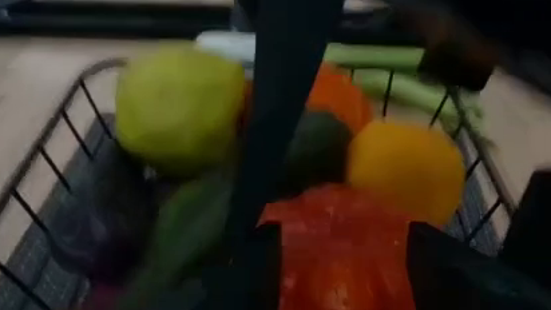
**Question:** What's the as-the-crow-flies distance from the surface at (x=20, y=95) to the surface at (x=206, y=245)?
**Answer:** 387 millimeters

**Question:** What's the as-the-crow-flies distance from the surface at (x=270, y=78) to the surface at (x=186, y=3)?
**Answer:** 543 millimeters

**Question:** What's the as-the-crow-flies distance from the surface at (x=225, y=277) to the surface at (x=325, y=72)?
**Answer:** 178 millimeters

**Question:** how far away is the surface at (x=314, y=257) from the camera in this shot
**Answer:** 113 millimeters

**Question:** Estimate the distance from the camera to the surface at (x=225, y=277).
**Answer:** 74 millimeters

**Question:** Has the surface at (x=325, y=72) got more than 400 millimeters of space between it and the camera? Reply YES or NO.
**Answer:** NO

**Question:** How far away from the viewer does the surface at (x=20, y=95) sit?
**Answer:** 461 millimeters

**Question:** How much distance separates the camera from the surface at (x=206, y=245)?
**Answer:** 165 millimeters

